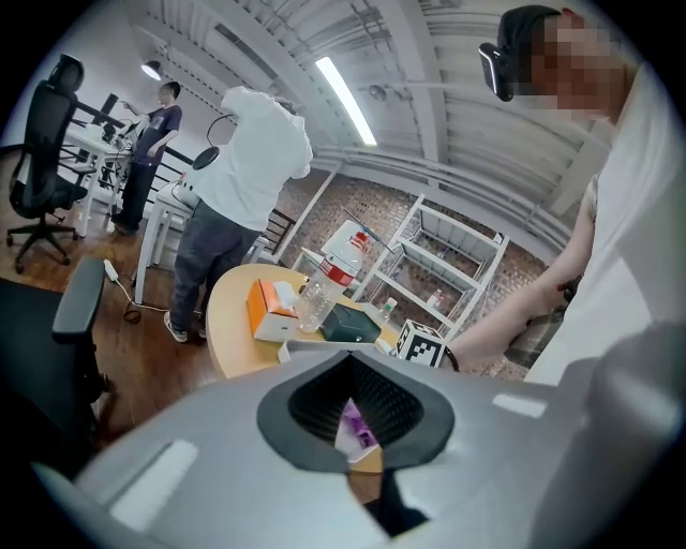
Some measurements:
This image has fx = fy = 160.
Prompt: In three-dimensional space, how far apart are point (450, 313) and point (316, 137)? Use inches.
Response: 167.0in or so.

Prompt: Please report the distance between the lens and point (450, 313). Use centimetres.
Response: 176.3cm or so.

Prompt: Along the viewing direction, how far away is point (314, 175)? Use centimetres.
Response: Around 348.6cm.

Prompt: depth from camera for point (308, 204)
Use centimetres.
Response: The camera is 330.8cm from point (308, 204).

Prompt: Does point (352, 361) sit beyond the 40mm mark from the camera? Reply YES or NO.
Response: YES

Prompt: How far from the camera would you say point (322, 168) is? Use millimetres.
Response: Its depth is about 3423mm.

